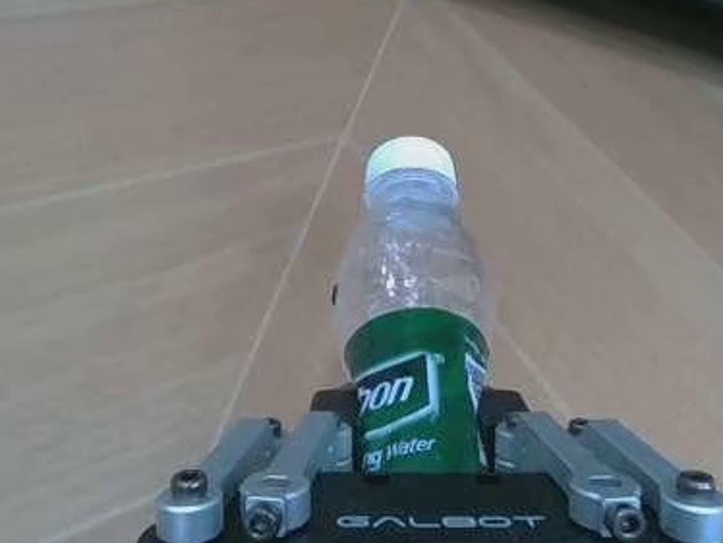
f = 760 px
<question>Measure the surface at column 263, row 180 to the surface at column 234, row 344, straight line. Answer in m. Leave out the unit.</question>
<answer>0.092</answer>
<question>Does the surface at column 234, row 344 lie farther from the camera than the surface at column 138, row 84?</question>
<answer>no</answer>
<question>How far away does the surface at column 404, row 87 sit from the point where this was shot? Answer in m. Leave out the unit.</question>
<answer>0.422</answer>
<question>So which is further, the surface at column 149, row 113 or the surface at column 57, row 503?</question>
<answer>surface at column 149, row 113</answer>
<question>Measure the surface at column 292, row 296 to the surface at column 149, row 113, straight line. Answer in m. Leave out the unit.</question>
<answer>0.125</answer>
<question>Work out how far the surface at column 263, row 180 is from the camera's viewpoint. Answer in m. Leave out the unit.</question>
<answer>0.350</answer>
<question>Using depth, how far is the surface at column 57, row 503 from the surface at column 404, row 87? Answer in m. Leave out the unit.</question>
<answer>0.280</answer>
